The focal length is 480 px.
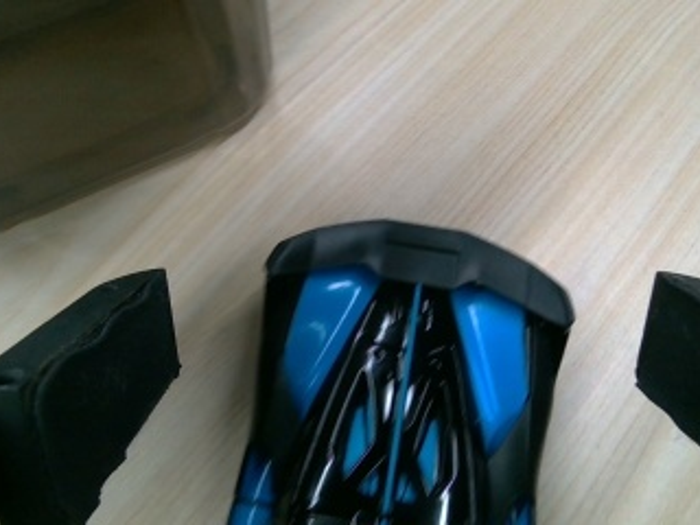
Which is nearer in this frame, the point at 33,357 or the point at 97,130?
the point at 33,357

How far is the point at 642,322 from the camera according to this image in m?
0.134

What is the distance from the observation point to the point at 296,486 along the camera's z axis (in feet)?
0.313

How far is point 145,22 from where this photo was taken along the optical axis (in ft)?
0.581

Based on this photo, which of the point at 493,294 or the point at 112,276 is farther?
the point at 112,276

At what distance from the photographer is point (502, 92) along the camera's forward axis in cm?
16.5

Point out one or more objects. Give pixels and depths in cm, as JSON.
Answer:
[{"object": "blue toy car", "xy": [407, 372], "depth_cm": 10.1}]

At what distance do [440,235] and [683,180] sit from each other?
0.322 ft

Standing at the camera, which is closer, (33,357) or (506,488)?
(33,357)

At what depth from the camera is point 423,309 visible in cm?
10.5

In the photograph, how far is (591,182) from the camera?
0.151 metres

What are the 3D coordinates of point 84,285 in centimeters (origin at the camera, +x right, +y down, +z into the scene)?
(-7.9, 0.7, 14.2)

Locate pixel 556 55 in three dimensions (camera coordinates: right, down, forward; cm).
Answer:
(7.6, -7.6, 17.1)

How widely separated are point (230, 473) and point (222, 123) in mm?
109

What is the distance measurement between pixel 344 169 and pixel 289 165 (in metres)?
0.018

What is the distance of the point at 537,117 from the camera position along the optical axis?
16.1cm

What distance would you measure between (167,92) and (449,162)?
100 mm

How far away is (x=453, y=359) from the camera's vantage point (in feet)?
0.333
